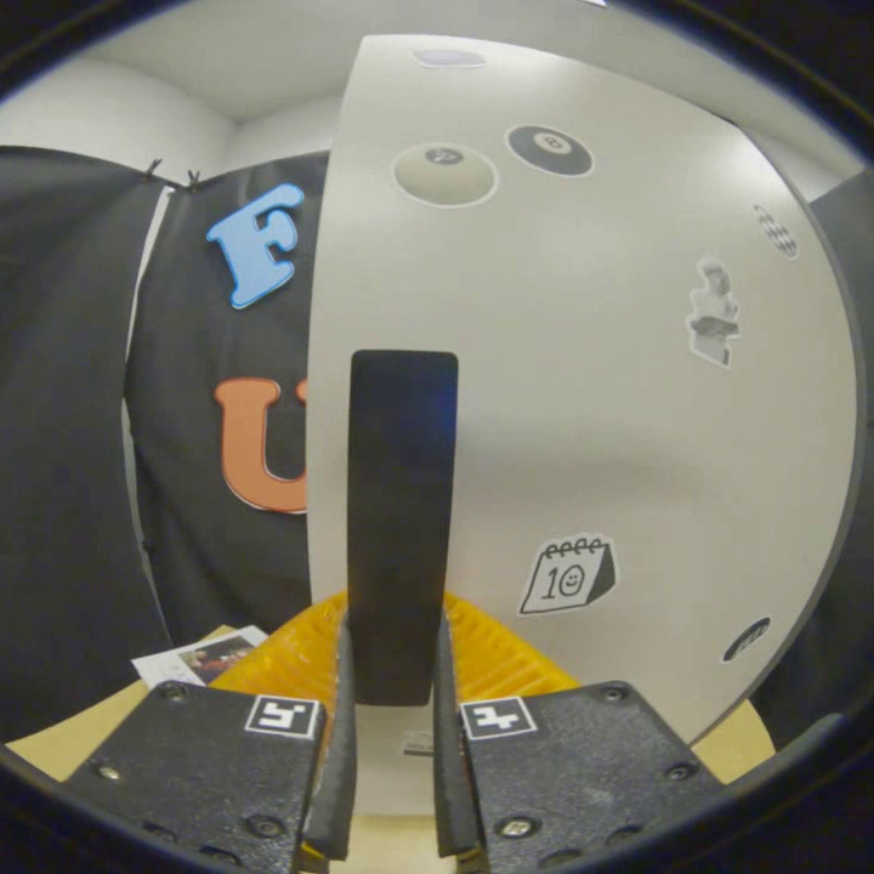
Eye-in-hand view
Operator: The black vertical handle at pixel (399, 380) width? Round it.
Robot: 3 centimeters
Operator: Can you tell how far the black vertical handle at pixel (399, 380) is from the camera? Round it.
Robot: 12 centimeters
